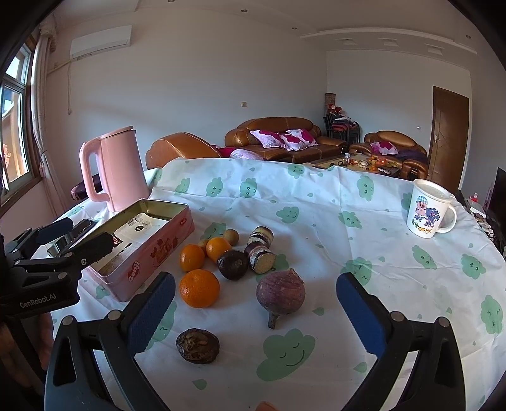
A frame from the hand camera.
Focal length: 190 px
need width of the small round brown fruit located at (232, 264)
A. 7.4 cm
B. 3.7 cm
B.

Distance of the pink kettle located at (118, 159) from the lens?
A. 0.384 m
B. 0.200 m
A.

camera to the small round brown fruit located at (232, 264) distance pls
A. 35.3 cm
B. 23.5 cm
B.

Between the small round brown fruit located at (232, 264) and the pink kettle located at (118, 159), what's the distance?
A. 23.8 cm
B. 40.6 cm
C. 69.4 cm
B.

